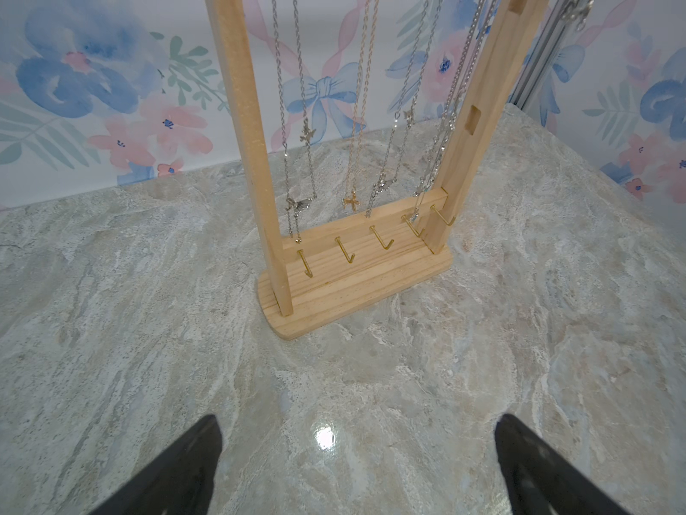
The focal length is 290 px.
From where this photo was taken, how far away is the jewelry display stand at (355, 276), in cm? 35.2 centimeters.
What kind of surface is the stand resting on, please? A glossy, marble-patterned surface
Find the distance between the jewelry display stand at (355, 276) and the point at (652, 335). I need it in cm. 38.3 centimeters.
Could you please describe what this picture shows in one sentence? A light wooden stand with several thin chain necklaces hanging from it sits on a glossy marbled surface, in front of panels printed with flowers and bows, with two dark gripper tips at the bottom edge.
Is the camera more than 19 centimeters away from the point at (82, 35)? Return a boolean. True
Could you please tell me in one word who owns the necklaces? Unknown
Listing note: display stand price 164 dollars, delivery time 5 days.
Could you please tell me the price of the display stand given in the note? 164 dollars
